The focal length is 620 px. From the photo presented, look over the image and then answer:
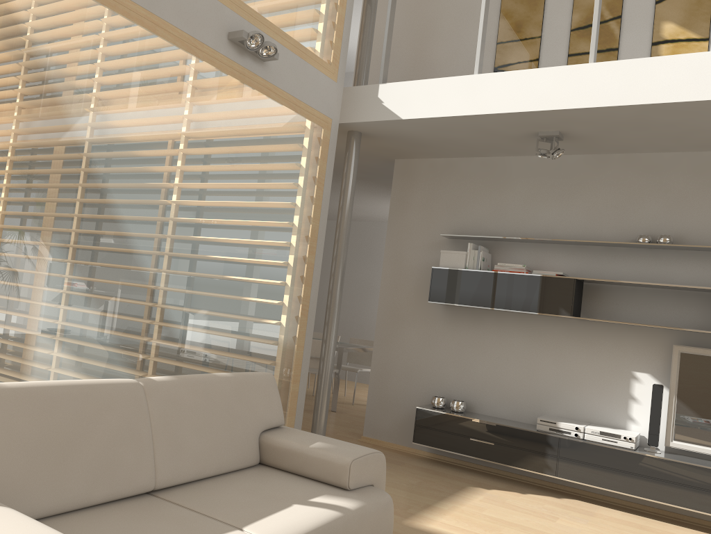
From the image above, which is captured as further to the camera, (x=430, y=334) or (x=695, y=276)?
(x=430, y=334)

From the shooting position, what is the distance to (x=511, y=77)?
4297 millimetres

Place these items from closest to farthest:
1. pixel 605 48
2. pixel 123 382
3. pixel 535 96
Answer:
pixel 123 382, pixel 535 96, pixel 605 48

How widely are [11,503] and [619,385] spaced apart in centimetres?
418

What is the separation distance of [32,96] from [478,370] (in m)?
3.92

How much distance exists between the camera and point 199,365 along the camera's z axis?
3866mm

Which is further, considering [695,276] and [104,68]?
[695,276]

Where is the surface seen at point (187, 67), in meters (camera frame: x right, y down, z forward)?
(-0.99, -1.17, 3.61)

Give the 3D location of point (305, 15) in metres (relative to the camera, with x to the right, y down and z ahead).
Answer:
(-0.37, -1.85, 4.53)

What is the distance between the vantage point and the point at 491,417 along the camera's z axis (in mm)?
5125

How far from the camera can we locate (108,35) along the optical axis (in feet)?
10.4

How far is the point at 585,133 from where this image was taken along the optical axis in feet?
14.8

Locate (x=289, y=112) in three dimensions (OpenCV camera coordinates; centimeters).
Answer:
(-48, -111, 446)

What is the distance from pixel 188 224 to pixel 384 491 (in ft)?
6.32

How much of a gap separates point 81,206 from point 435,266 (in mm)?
3306

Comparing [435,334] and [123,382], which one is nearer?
[123,382]

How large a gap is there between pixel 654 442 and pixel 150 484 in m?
3.62

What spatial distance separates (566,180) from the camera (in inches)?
201

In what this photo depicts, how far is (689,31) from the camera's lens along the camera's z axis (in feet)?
15.6

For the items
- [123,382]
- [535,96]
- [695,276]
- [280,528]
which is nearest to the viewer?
[280,528]

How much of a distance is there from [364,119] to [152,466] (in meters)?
3.27

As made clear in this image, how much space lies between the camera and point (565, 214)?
508 centimetres

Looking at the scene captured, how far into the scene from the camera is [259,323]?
14.2 feet
